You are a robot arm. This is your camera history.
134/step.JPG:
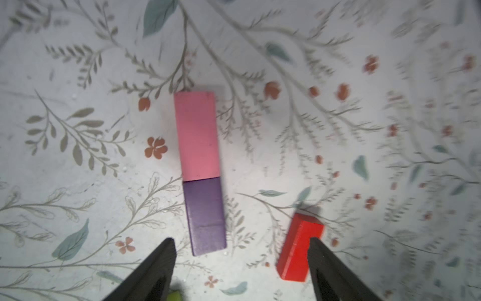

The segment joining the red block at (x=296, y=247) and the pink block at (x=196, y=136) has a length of 13.6 cm.
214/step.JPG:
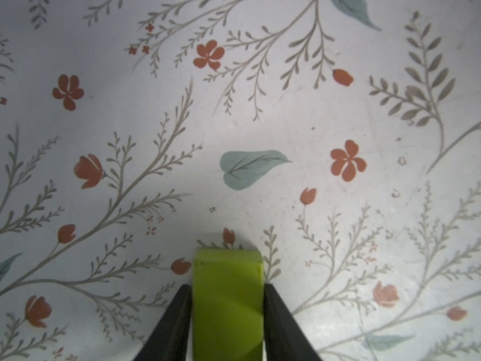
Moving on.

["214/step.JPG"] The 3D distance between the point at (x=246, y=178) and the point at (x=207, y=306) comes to 5.4 cm.
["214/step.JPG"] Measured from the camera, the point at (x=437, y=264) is 9.9 cm away.
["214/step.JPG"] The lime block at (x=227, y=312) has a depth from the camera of 8.4 cm.
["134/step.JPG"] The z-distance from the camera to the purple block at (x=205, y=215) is 13.3 cm.
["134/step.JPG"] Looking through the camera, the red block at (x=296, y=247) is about 16.1 cm away.
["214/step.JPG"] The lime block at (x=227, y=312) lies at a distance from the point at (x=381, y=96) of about 11.3 cm.
